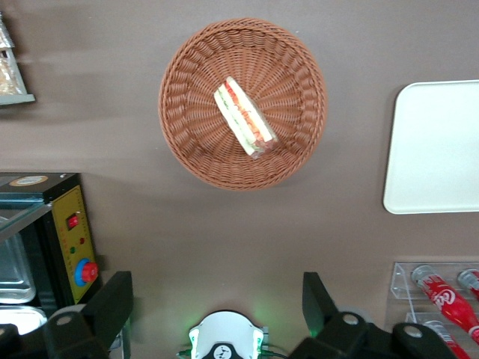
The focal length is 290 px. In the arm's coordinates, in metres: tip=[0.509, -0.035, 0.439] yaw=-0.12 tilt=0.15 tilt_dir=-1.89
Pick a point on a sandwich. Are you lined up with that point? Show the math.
Sandwich: at (245, 119)
Spot straight below the gripper: (239, 143)
Offset right in the image ~ 0.013 m
Offset up in the image ~ 0.055 m
Image right, in the arm's axes = (cos(yaw), sin(yaw)) = (cos(-0.12), sin(-0.12)) = (0.993, -0.120)
Image up, in the arm's axes = (-sin(yaw), cos(yaw)) = (0.120, 0.993)
Move = offset right * image right + offset up * image up = 0.013 * (0.993, -0.120) + 0.055 * (0.120, 0.993) = (0.020, 0.053) m
Goal = tip + move = (0.509, -0.035) + (0.020, 0.053) = (0.529, 0.018) m
Distance to move = sqrt(0.020**2 + 0.053**2) = 0.057 m
Lined up (within 0.02 m)? 0.057 >= 0.02, so no
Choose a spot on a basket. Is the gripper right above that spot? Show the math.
Basket: at (187, 142)
Spot straight below the gripper: (239, 143)
Offset right in the image ~ -0.099 m
Offset up in the image ~ 0.005 m
Image right, in the arm's axes = (cos(yaw), sin(yaw)) = (cos(-0.12), sin(-0.12)) = (0.993, -0.120)
Image up, in the arm's axes = (-sin(yaw), cos(yaw)) = (0.120, 0.993)
Move = offset right * image right + offset up * image up = -0.099 * (0.993, -0.120) + 0.005 * (0.120, 0.993) = (-0.098, 0.017) m
Goal = tip + move = (0.509, -0.035) + (-0.098, 0.017) = (0.411, -0.018) m
Distance to move = sqrt((-0.098)**2 + 0.017**2) = 0.099 m
Lined up (within 0.02 m)? 0.099 >= 0.02, so no
